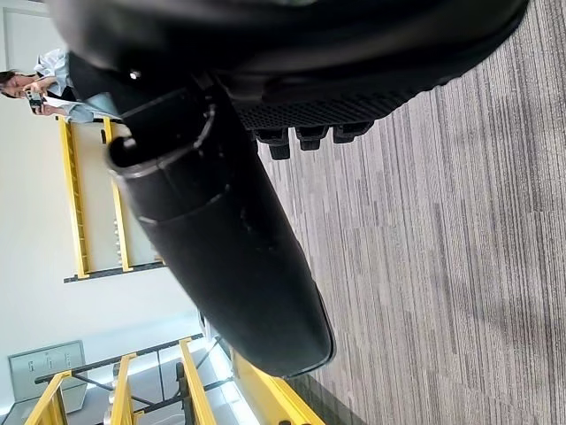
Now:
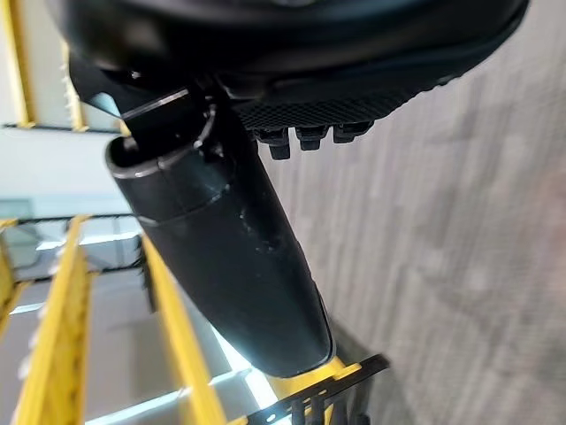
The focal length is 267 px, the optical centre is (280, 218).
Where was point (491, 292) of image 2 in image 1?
[523, 396]
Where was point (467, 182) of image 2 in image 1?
[461, 290]
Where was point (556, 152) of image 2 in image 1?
[520, 262]
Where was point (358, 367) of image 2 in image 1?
out of view
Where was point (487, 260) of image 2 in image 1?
[507, 363]
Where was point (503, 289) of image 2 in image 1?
[531, 391]
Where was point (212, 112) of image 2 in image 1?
on the gripper
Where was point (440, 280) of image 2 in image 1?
[475, 387]
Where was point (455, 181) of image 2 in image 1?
[451, 289]
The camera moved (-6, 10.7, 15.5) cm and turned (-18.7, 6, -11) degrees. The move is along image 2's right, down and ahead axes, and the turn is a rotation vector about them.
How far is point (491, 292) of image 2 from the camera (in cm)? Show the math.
Same point in image 1: (523, 396)
Lens distortion: too large to triangulate
Depth by eye ~ 58.7 cm
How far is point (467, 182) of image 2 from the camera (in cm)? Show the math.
Same point in image 1: (461, 290)
Lens distortion: small
Without the rotation = (461, 290) rotated by (18.7, -6, 11) degrees = (408, 227)
Parallax in x = 408 - 467 = -59 px
Pixels from centre = 408 - 280 = 128 px
Depth = (focal length * move right - pixels from centre * move ahead) / parallax = (267 * (-6) - 128 * 15.5) / (-59) = (-1602 - 1984) / (-59) = -3586 / (-59) = 60.8 cm
